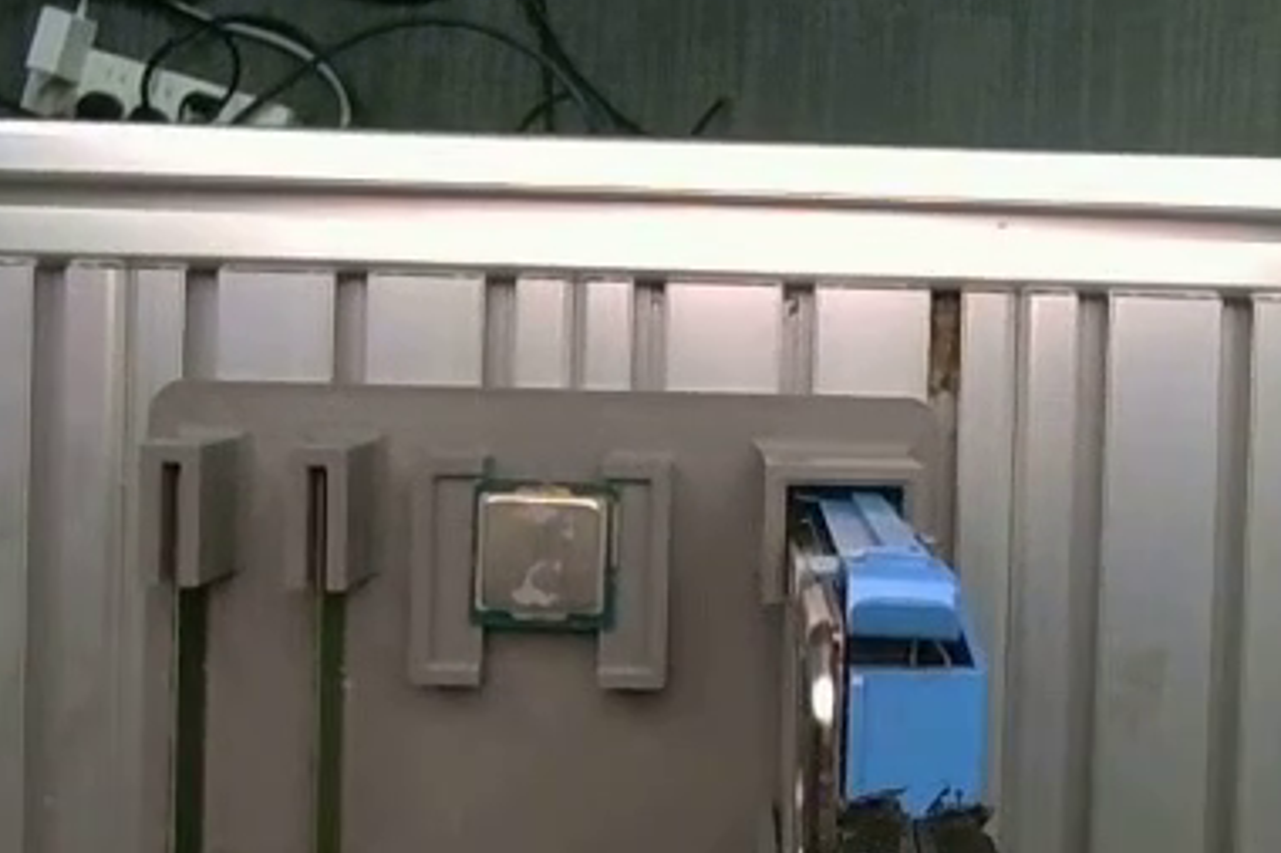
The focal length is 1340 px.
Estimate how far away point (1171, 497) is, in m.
0.36
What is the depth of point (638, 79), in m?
1.18
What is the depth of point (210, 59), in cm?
117.2
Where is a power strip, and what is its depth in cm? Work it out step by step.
Position in the image: (75, 79)
Edge pixels: (27, 57), (295, 124)
Apparent size = sqrt((295 - 27)^2 + (124 - 57)^2) = 276 px
Physical size ≈ 23.0 cm
Distance from the camera = focal length * physical size / apparent size = 1340 * 23.0 / 276 = 111.7 cm
